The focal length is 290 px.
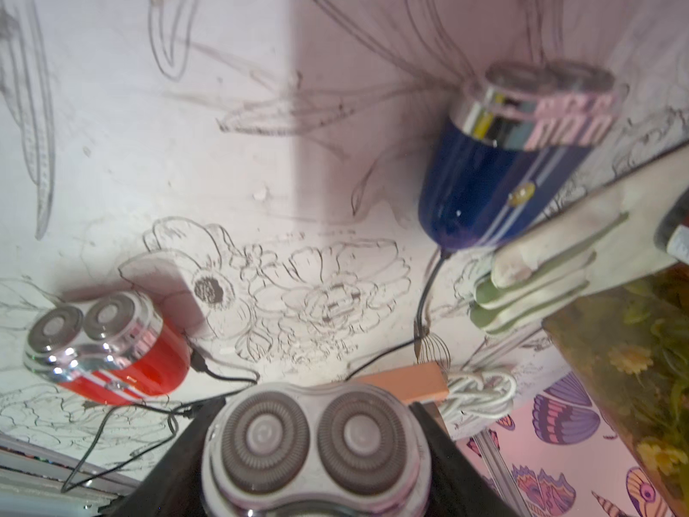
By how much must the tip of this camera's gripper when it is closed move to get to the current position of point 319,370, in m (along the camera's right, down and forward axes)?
(-0.015, 0.047, 0.171)

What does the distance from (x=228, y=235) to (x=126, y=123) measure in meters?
0.056

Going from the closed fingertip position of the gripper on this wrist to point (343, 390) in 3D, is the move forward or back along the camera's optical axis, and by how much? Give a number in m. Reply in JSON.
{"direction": "back", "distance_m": 0.024}

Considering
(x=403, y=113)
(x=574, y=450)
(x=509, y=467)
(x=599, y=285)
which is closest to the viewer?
(x=403, y=113)

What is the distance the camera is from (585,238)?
0.649 feet

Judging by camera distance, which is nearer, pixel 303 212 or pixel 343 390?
pixel 343 390

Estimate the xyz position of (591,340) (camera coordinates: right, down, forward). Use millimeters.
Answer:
(214, 66, 277)

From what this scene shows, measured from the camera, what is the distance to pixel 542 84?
0.095 meters

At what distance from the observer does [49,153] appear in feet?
0.285

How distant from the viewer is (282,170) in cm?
11.7

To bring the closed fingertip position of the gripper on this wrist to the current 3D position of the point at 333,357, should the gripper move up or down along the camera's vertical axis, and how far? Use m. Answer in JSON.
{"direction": "down", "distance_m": 0.033}

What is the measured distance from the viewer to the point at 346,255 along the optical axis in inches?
6.51

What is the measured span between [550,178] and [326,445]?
0.115 metres

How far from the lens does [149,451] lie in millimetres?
283

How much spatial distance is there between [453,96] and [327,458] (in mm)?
121

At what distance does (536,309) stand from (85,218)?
31.4 cm

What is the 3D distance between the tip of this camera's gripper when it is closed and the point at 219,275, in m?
0.087

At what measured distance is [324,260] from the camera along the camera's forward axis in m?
0.163

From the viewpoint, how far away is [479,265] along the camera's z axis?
0.701 feet

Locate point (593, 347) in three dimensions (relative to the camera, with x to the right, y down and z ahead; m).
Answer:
(0.215, 0.072, 0.277)

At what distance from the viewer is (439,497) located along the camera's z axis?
2.90 inches

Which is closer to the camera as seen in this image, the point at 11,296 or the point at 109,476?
the point at 11,296

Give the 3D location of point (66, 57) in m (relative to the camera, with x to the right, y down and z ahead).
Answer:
(-0.078, -0.053, 0.073)

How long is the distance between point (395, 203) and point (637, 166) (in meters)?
0.148

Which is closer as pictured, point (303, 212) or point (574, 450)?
point (303, 212)

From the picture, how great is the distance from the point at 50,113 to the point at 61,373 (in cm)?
9.9

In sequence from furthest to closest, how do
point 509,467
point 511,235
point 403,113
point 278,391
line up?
point 509,467, point 511,235, point 403,113, point 278,391
